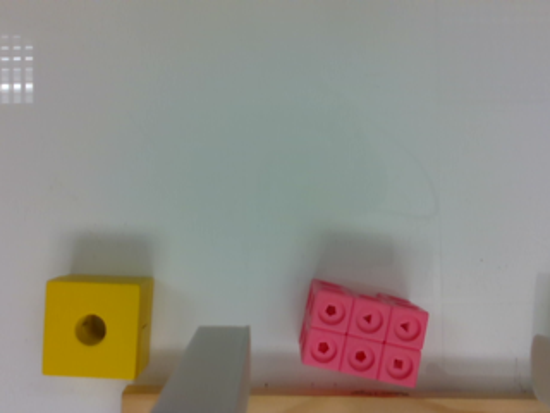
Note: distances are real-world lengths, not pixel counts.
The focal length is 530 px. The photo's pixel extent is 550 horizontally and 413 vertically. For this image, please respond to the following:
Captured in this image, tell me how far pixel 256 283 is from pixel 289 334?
3.6 centimetres

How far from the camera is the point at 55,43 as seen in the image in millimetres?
307

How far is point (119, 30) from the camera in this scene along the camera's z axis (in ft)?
1.009

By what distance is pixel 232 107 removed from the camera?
308 millimetres

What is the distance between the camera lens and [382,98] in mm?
308

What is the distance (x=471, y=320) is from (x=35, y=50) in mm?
297

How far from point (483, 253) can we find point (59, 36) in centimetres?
27.6

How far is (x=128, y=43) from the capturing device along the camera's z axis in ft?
1.009

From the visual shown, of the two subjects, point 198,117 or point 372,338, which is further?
point 198,117

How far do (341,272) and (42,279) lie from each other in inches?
6.82

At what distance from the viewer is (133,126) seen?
308 millimetres

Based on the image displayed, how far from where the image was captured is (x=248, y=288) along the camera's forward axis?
1.009 ft

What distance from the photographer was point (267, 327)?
30.8 cm

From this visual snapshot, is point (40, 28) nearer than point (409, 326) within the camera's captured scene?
No

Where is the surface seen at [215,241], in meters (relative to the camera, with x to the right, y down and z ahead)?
(-0.035, 0.021, 0.308)

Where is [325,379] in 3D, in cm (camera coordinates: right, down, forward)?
(2.9, 10.1, 30.8)

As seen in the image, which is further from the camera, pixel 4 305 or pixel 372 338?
pixel 4 305

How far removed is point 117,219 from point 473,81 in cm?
22.2

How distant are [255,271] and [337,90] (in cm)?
11.6

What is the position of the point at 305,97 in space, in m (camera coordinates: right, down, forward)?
(0.017, -0.063, 0.308)

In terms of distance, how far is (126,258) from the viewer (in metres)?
0.307
